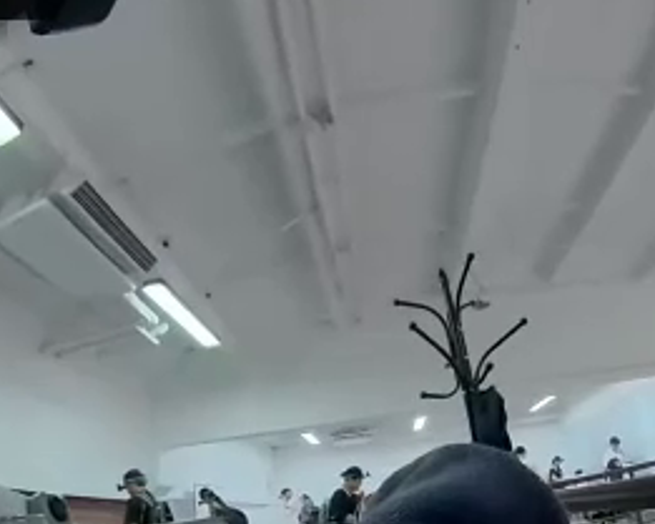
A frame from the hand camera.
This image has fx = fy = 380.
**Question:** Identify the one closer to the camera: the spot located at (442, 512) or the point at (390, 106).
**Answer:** The spot located at (442, 512)

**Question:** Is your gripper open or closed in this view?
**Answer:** I can't tell, because my gripper's fingers aren't clearly visible in this view.

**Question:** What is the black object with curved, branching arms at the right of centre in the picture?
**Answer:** A coat rack

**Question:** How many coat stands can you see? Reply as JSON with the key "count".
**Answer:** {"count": 1}

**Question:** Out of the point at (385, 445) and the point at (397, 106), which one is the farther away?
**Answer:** The point at (385, 445)

